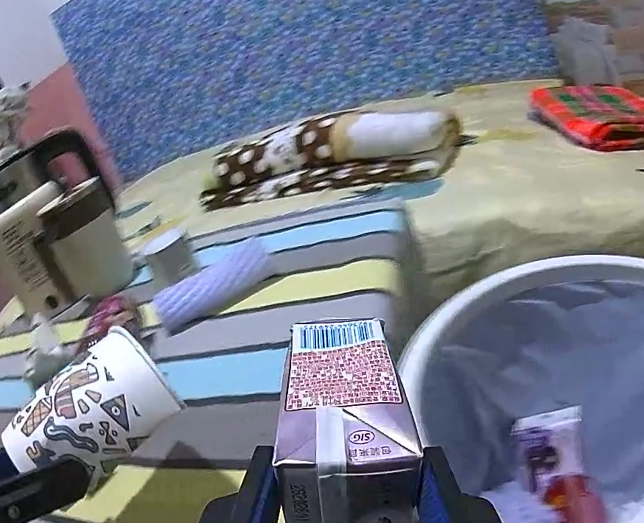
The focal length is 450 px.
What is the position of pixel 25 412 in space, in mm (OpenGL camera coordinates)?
(-137, -61, -166)

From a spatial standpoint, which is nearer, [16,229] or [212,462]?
[212,462]

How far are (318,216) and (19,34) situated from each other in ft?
5.479

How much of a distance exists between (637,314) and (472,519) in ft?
0.889

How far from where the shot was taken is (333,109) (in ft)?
4.893

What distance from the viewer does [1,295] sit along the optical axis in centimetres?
115.4

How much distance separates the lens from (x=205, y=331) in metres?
0.367

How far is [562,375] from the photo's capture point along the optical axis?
30.3 centimetres

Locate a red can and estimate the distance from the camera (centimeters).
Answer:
(579, 509), 22.2 centimeters

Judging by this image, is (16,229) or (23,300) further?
(23,300)

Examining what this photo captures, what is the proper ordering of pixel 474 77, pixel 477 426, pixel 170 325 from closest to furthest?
pixel 477 426, pixel 170 325, pixel 474 77

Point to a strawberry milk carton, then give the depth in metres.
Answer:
[346, 441], 0.104 metres

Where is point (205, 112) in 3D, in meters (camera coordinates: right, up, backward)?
(-0.416, 0.549, -1.543)

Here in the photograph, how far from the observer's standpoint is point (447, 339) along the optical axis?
27.2 cm

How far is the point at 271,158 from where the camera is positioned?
0.879 meters

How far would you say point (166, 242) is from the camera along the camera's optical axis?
419 millimetres

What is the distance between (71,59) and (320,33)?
97.2 centimetres

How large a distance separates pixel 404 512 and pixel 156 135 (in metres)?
1.724

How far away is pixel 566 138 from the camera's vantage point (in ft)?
2.539
